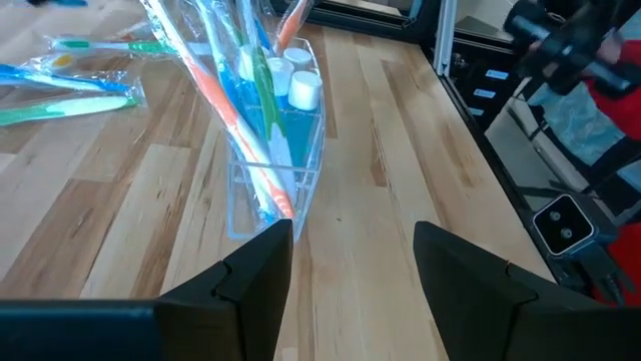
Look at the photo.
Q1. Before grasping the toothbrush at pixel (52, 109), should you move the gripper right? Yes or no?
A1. No.

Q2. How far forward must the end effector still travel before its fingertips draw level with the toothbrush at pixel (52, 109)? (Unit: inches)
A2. 7.4 in.

